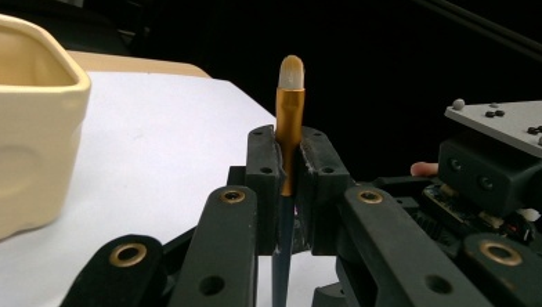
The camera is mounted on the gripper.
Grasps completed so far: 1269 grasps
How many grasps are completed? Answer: So far, 1269 grasps have been completed.
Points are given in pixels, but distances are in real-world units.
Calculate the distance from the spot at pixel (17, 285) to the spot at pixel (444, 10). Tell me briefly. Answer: It comes to 1.050 m.
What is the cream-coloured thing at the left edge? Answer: It is a cream-coloured container with an open top.
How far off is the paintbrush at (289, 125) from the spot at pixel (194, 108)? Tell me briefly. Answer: About 0.364 m.
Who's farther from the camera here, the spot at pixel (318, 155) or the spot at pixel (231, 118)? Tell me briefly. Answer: The spot at pixel (231, 118) sits farther back.
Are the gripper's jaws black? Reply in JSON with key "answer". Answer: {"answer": "yes"}
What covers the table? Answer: A large sheet of white paper covers the table.
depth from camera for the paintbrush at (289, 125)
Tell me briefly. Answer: Estimated at 0.100 m.
